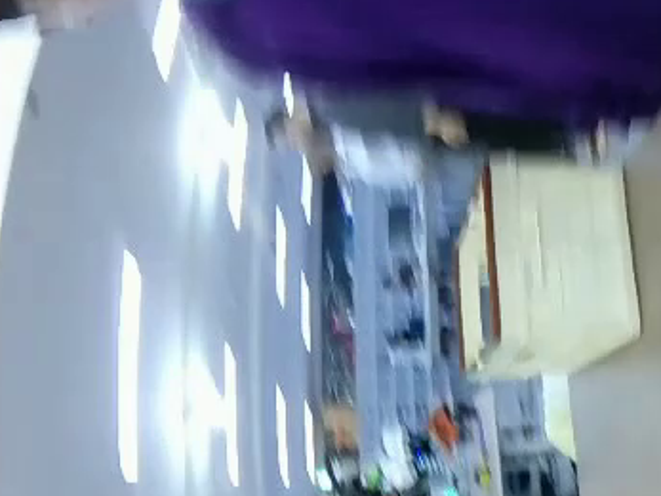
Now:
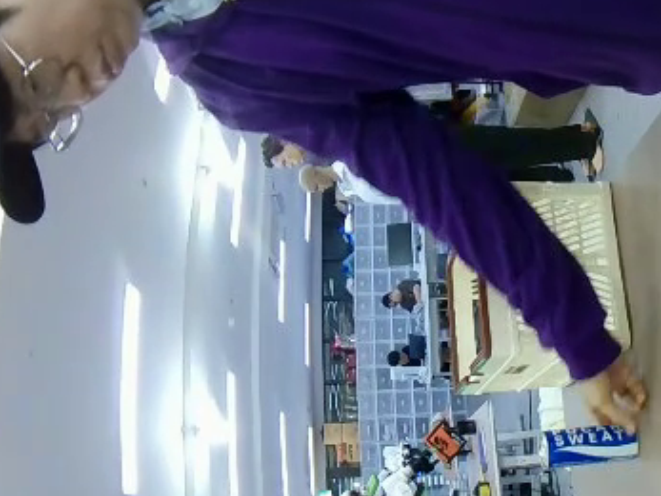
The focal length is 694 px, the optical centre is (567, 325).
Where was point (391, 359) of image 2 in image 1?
[391, 343]
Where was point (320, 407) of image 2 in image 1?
[319, 390]
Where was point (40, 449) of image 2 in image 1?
[40, 432]
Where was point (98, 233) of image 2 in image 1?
[99, 215]
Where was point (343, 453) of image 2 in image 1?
[342, 437]
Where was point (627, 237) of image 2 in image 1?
[638, 225]
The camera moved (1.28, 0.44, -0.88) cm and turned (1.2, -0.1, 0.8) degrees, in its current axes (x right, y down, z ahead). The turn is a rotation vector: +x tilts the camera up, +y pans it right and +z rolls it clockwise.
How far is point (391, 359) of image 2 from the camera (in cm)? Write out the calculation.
Match in image 1: (391, 343)
Lens distortion: small
Corrected for the turn = (391, 343) rotated by (-1.2, 0.1, -0.8) degrees = (393, 360)
Parallax in x = 393 - 391 = 2 px, too small to triangulate
Depth: about 469.5 cm
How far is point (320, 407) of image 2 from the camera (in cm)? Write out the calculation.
Match in image 1: (319, 390)
Lens distortion: too large to triangulate
Depth: about 458.3 cm
